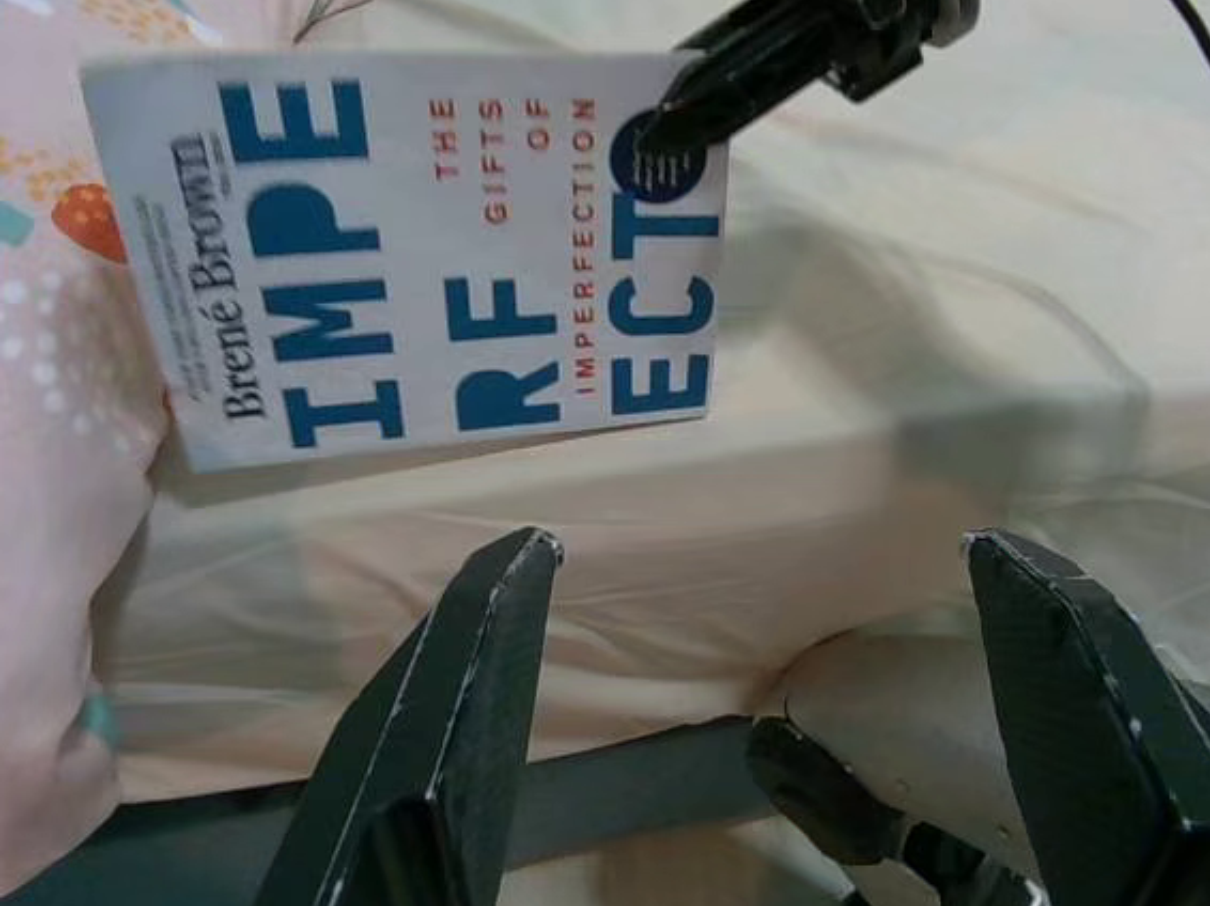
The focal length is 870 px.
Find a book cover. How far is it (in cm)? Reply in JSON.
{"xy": [430, 255], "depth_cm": 27.9}
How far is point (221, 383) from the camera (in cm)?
27.8
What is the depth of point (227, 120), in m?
0.244
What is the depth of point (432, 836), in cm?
6.9
